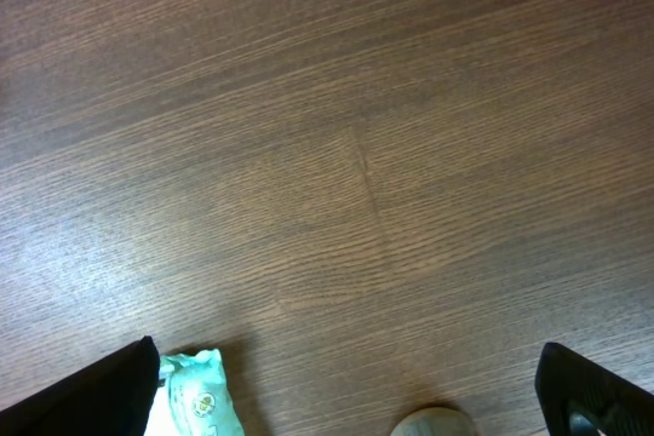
> What tool-frame translation puts the tip on the teal packet, in centimetres?
8.5 cm left / 10.6 cm down / 8.4 cm forward.
